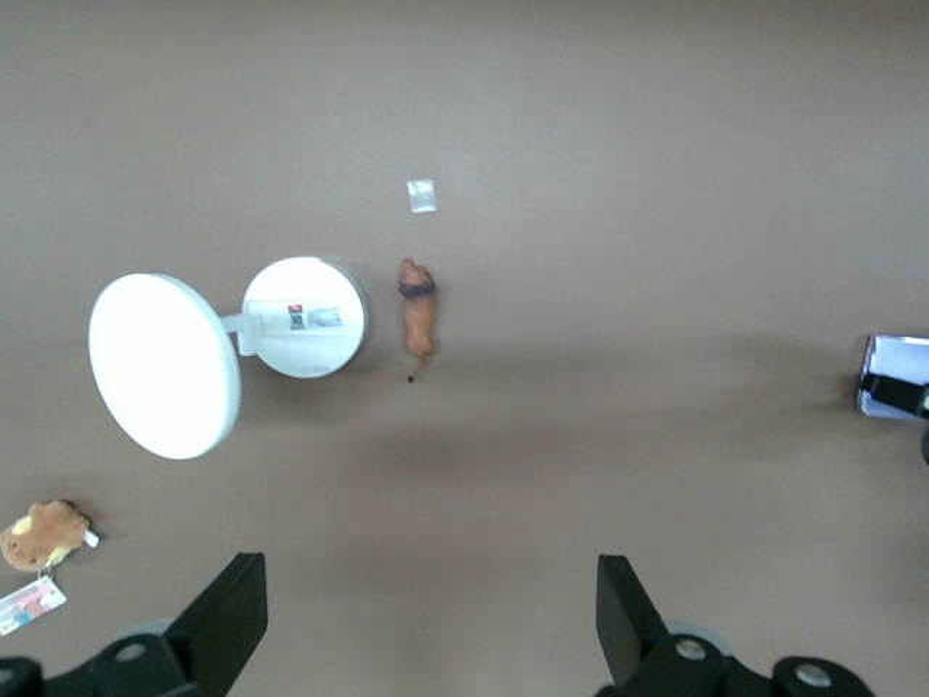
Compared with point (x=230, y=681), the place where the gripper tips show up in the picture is higher.
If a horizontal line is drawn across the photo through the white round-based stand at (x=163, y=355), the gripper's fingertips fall below it.
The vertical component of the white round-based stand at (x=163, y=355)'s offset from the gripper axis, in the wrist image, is 0.047 metres up.
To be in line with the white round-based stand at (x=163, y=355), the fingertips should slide 0.175 metres left.
